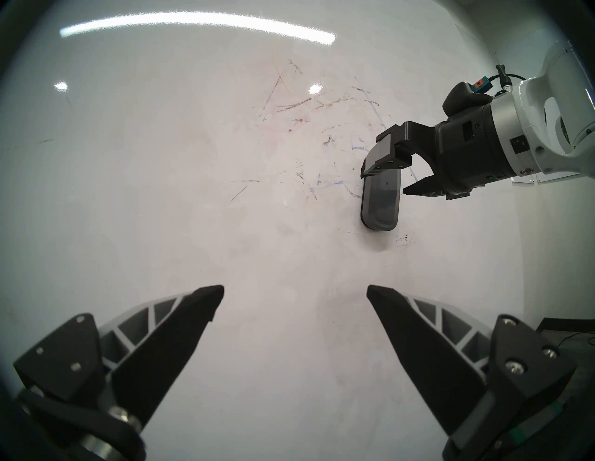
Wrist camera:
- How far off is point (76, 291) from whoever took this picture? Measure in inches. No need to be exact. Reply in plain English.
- In this image, the depth of point (76, 291) is roughly 7 inches.
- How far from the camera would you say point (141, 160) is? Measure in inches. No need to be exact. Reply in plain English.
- The range from the camera to point (141, 160) is 9 inches.
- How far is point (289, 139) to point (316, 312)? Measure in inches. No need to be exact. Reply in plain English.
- A string stretched from point (289, 139) to point (316, 312) would measure 9 inches.
